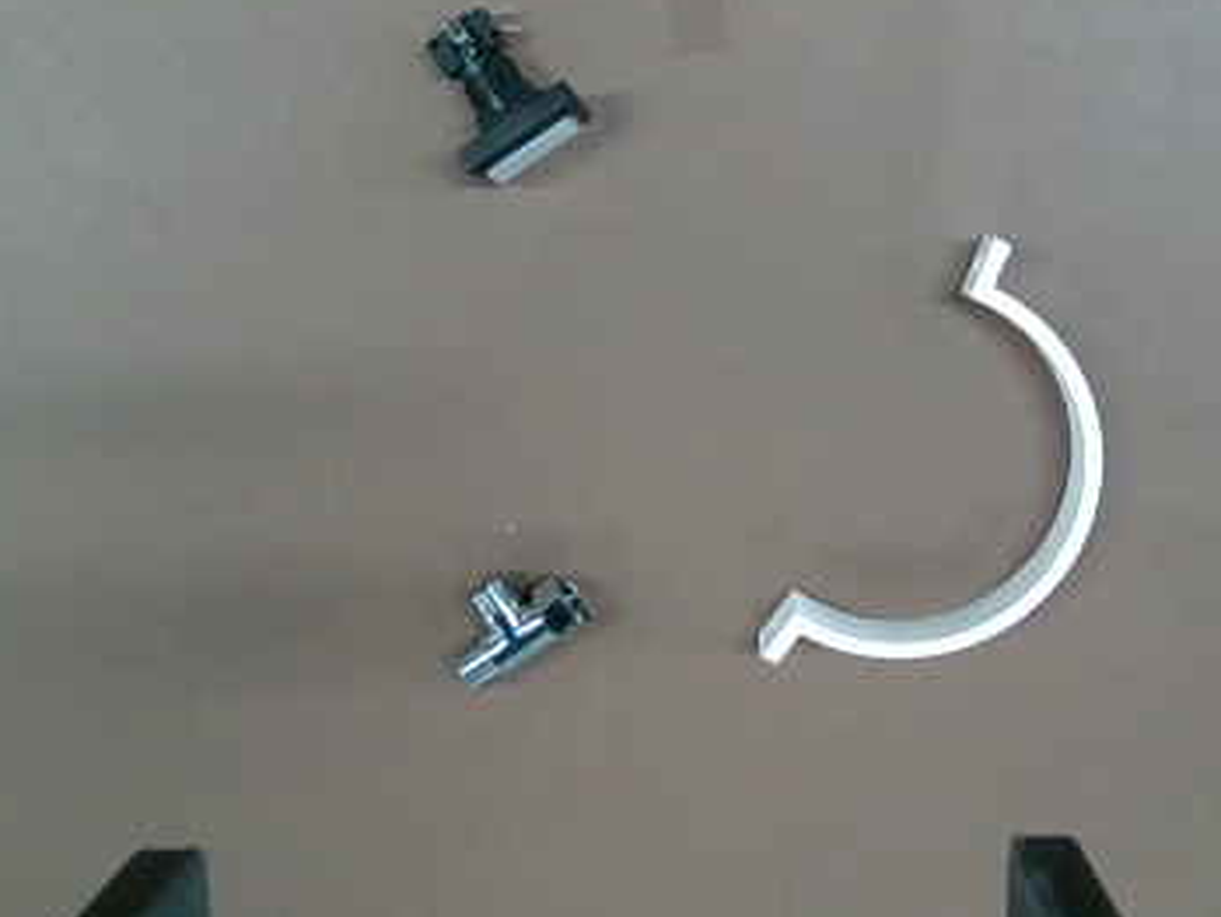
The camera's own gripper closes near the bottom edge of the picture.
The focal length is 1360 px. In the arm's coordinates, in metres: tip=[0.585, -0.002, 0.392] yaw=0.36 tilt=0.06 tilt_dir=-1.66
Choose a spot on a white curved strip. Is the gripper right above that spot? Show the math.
White curved strip: at (802, 617)
Going straight down, the gripper lands at: (699, 378)
Offset right in the image ≈ 0.042 m
Offset up in the image ≈ -0.099 m
Image right, in the arm's axes = (cos(yaw), sin(yaw)) = (cos(0.36), sin(0.36)) = (0.936, 0.352)
Image up, in the arm's axes = (-sin(yaw), cos(yaw)) = (-0.352, 0.936)
Move = offset right × image right + offset up × image up = 0.042 × (0.936, 0.352) + (-0.099) × (-0.352, 0.936) = (0.074, -0.078) m
Target = tip + move = (0.585, -0.002) + (0.074, -0.078) = (0.659, -0.080) m
Length of the move = √(0.074² + (-0.078)²) = 0.108 m
Lined up (within 0.02 m)? 0.108 ≥ 0.02, so no
